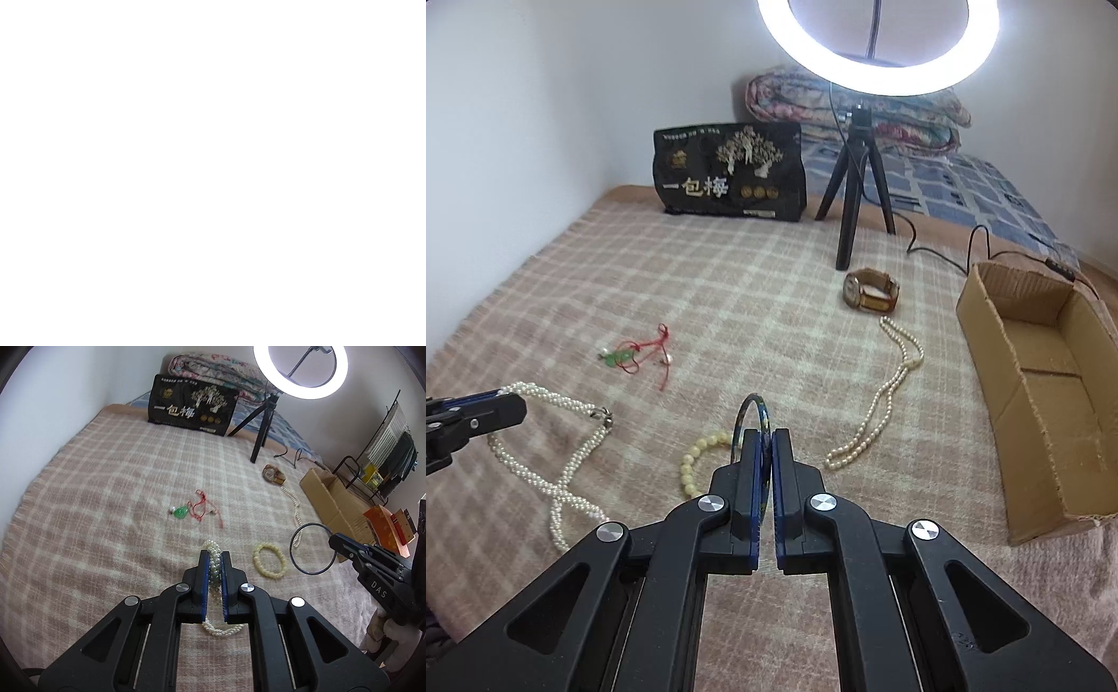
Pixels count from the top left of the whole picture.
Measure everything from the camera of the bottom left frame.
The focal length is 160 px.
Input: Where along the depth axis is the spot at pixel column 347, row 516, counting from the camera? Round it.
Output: 0.39m.
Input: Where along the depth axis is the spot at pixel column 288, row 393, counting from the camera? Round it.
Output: 0.31m.
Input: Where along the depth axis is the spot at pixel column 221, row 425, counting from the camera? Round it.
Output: 0.42m.
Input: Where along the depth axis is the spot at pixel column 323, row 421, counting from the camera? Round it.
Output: 1.36m.
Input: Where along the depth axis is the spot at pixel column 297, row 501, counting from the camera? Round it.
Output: 0.36m.
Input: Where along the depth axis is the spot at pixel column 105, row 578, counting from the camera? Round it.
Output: 0.15m.
